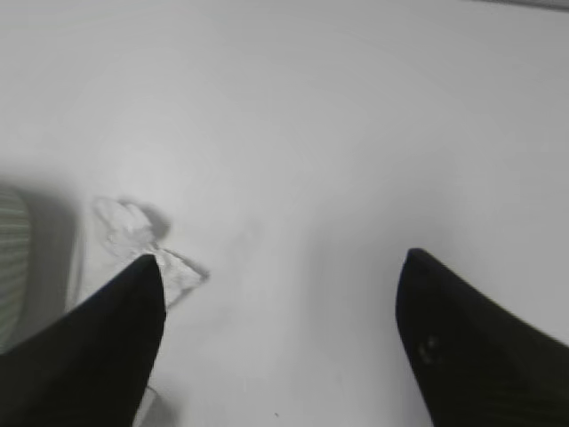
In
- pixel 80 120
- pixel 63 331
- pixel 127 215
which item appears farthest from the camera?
pixel 80 120

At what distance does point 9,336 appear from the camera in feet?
1.153

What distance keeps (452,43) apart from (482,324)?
1.125 feet

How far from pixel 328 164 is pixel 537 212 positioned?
0.181 metres

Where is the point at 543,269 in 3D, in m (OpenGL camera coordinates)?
(0.216, -0.061, -0.370)

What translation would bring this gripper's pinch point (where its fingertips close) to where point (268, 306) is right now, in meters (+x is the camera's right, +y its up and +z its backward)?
(-0.014, -0.065, -0.240)

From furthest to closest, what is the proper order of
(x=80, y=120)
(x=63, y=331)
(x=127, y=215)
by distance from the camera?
1. (x=80, y=120)
2. (x=127, y=215)
3. (x=63, y=331)

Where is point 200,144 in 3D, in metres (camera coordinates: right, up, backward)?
(-0.071, 0.044, -0.362)

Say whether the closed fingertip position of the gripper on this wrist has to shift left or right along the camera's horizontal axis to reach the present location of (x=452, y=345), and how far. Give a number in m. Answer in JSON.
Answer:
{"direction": "right", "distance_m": 0.035}

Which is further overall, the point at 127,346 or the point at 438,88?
the point at 438,88

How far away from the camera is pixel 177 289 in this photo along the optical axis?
1.106ft

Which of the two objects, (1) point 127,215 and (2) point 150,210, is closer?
(1) point 127,215

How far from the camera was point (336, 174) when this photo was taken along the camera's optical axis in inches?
14.39

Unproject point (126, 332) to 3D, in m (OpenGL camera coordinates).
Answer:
(-0.035, -0.029, -0.095)

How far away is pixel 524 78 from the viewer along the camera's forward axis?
14.69 inches

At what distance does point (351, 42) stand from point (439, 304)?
0.314 m

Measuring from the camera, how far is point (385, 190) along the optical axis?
0.367 meters

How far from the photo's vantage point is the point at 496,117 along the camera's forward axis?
372mm

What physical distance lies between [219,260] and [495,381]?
0.990 feet

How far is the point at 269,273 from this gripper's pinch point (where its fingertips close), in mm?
244

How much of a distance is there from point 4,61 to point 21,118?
4.9cm

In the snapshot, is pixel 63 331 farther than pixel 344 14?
No

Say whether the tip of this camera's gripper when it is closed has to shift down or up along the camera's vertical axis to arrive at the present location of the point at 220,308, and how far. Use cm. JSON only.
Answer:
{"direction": "down", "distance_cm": 6.6}

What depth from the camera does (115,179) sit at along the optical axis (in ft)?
1.176

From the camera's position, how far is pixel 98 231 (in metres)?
0.329

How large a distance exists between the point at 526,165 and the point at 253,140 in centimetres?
23.1

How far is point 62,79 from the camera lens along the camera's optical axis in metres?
0.359
